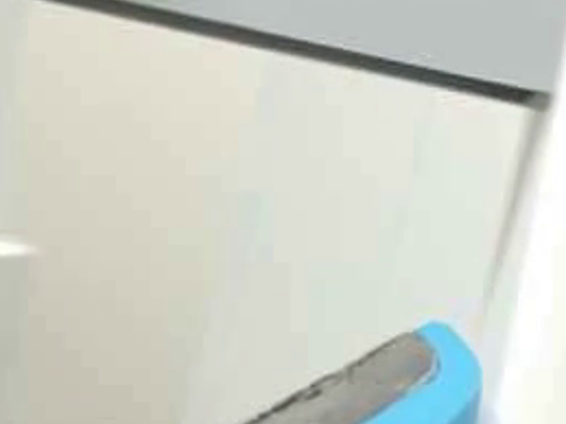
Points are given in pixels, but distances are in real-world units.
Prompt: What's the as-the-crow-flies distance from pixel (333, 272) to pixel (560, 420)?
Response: 18.7 cm

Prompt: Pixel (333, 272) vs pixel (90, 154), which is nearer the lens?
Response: pixel (333, 272)

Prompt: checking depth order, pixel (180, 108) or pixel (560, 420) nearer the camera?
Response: pixel (560, 420)

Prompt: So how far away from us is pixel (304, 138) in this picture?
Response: 39.2 cm

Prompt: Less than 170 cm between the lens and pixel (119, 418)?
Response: yes

